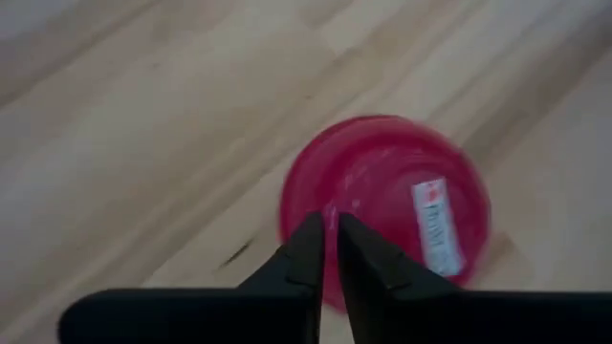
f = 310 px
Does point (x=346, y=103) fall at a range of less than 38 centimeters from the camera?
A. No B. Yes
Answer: B. Yes
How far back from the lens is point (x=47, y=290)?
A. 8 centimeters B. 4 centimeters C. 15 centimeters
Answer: C. 15 centimeters
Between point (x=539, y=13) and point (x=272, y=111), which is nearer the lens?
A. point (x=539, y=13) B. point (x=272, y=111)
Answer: B. point (x=272, y=111)
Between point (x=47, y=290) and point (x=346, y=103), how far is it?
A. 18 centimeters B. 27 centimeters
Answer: A. 18 centimeters
